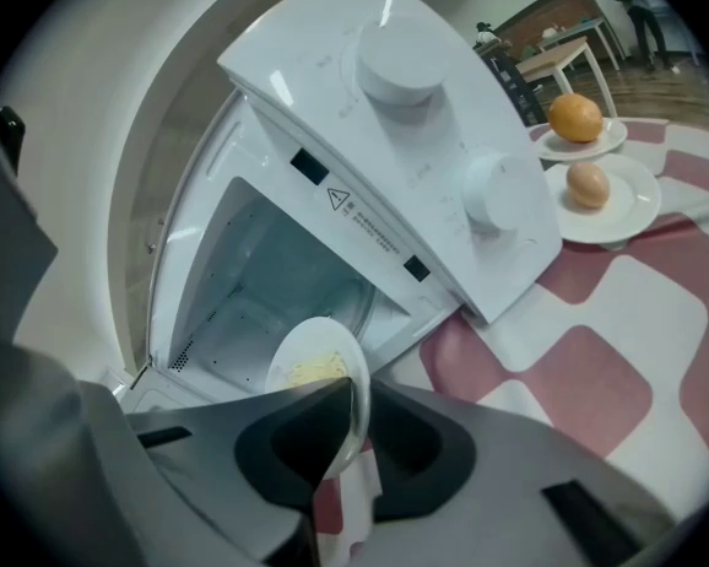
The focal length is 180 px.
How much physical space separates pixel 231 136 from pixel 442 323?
23.0 centimetres

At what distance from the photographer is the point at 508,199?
0.064m

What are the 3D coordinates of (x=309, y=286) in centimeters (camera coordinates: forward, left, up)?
(42.1, 10.3, -0.7)

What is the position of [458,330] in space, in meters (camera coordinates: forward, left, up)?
(0.159, -0.098, -0.045)

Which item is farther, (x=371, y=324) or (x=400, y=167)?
(x=371, y=324)

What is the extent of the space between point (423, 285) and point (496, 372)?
9.0 centimetres

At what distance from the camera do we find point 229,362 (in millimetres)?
281

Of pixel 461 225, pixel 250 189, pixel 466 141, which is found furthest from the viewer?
pixel 250 189

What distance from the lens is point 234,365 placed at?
285 mm

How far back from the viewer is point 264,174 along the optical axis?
96mm

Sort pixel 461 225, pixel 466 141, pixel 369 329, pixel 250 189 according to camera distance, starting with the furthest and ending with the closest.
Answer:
pixel 369 329 > pixel 250 189 > pixel 461 225 > pixel 466 141

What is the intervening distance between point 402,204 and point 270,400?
0.105 m

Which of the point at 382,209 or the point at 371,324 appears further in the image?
the point at 371,324

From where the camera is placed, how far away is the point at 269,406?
63mm

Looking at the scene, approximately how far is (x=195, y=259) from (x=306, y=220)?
0.094 metres

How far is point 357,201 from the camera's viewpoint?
0.356 ft

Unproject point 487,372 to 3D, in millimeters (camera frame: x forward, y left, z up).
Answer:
(117, -103, -70)

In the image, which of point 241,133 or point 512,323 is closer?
point 241,133

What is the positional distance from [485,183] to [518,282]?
3.55 inches

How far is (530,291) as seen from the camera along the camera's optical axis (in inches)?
4.72

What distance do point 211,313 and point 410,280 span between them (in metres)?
0.351

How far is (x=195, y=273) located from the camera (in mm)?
128

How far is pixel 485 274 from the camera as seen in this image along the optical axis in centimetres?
10.2
